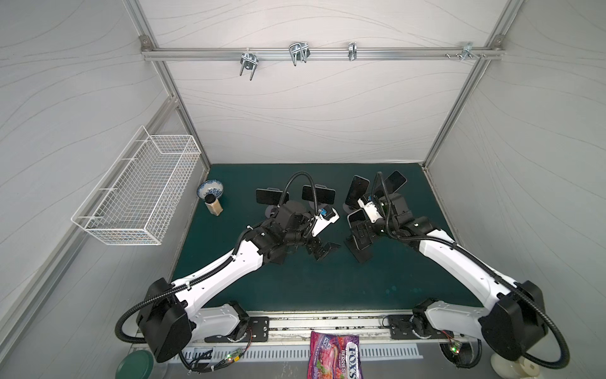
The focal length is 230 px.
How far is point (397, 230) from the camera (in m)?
0.616
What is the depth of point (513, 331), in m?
0.400
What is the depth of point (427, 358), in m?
0.710
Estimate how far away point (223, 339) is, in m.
0.729
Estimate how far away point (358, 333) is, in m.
0.750
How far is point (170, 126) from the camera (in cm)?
96.2
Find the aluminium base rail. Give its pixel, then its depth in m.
(251, 327), 0.750 m
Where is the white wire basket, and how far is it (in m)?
(135, 199), 0.699 m
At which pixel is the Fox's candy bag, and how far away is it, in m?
(331, 356), 0.684 m
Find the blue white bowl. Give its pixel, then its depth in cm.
(214, 187), 111.0 cm
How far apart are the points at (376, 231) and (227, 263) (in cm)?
44.7
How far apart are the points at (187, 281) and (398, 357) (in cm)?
68.0
